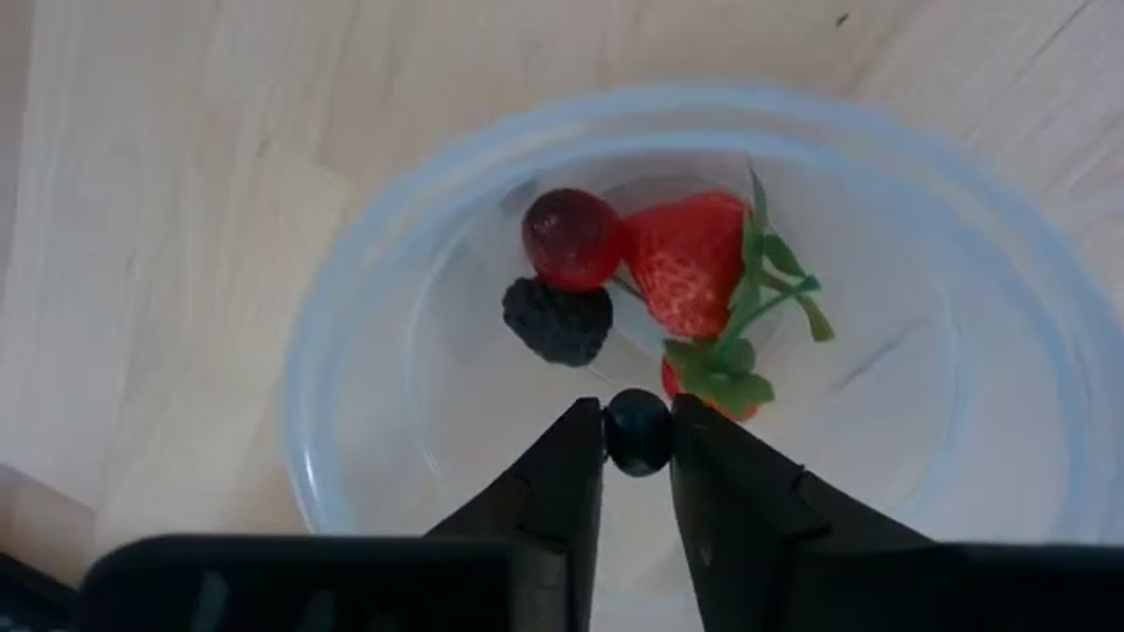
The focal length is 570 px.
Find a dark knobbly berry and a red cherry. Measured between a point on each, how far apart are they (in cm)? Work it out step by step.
Dark knobbly berry: pixel (559, 322), depth: about 13.4 cm
Red cherry: pixel (571, 237), depth: about 12.4 cm
Difference across the image: about 1.9 cm
Depth difference = 13.4 - 12.4 = 1.0 cm
Distance = sqrt(difference across the image^2 + depth difference^2) = sqrt(1.9^2 + 1.0^2) = 2.1 cm
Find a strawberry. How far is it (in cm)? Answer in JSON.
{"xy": [694, 264], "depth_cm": 12.0}
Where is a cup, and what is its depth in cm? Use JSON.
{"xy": [352, 351], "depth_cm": 17.8}
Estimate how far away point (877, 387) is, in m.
0.155
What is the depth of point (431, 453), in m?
0.189
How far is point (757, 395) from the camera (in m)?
0.147
